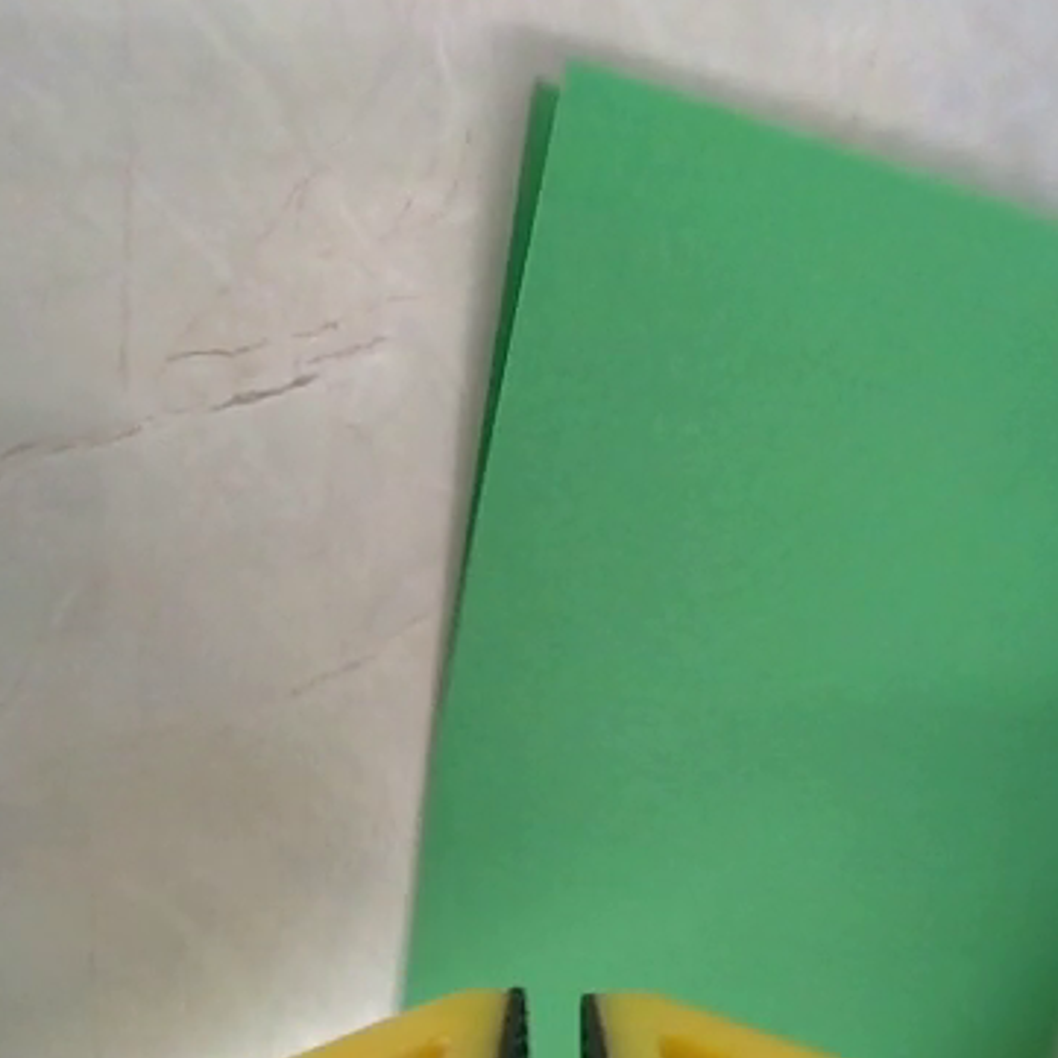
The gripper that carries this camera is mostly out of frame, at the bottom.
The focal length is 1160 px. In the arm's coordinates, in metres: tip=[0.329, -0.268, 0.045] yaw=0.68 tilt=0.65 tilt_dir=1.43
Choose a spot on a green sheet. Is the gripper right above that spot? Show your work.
Green sheet: pixel (842, 429)
Spot straight below the gripper: (418, 956)
Gap right in the picture ≈ 0.054 m
Gap up in the picture ≈ 0.055 m
Picture right, in the arm's axes = (cos(yaw), sin(yaw)) = (cos(0.68), sin(0.68)) = (0.778, 0.629)
Picture up, in the arm's axes = (-sin(yaw), cos(yaw)) = (-0.629, 0.778)
Move = gap right × picture right + gap up × picture up = 0.054 × (0.778, 0.629) + 0.055 × (-0.629, 0.778) = (0.007, 0.077) m
New position = tip + move = (0.329, -0.268) + (0.007, 0.077) = (0.336, -0.191) m
Length of the move = √(0.007² + 0.077²) = 0.077 m
Lined up (within 0.02 m)? 0.077 ≥ 0.02, so no
